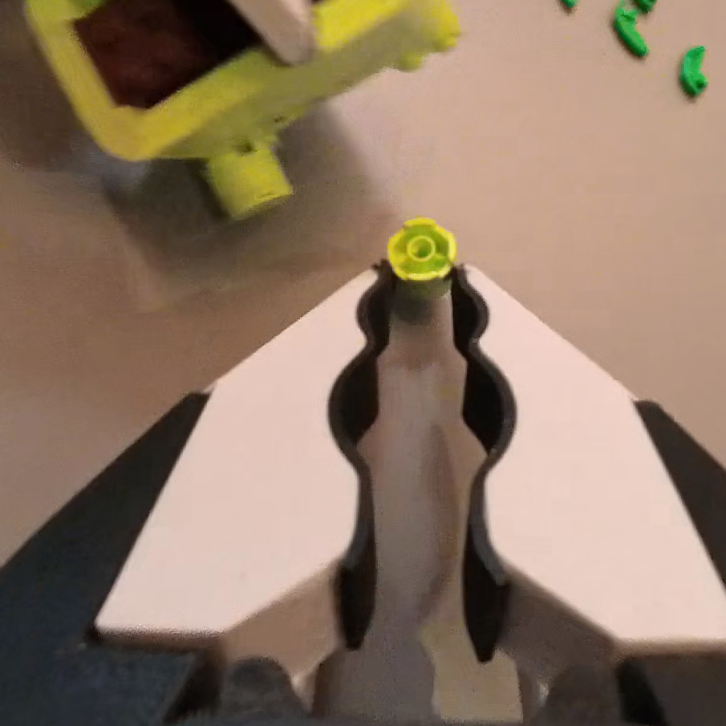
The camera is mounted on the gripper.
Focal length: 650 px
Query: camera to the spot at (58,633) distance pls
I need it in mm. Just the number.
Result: 69
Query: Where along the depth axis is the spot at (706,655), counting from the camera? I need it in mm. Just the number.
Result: 61
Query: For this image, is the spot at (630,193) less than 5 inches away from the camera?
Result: no
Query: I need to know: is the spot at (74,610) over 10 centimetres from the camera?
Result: no
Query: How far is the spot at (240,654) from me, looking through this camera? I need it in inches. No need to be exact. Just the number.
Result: 3
